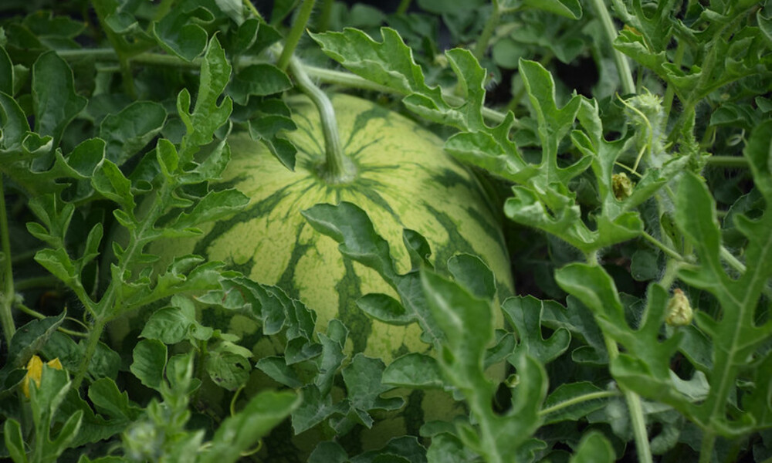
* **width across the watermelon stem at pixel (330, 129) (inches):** 0.4
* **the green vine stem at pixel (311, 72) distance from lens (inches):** 33.3
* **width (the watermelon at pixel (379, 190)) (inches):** 8.5
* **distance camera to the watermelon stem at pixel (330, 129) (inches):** 31.0
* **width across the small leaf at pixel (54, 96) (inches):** 1.3
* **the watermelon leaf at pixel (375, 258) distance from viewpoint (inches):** 26.2
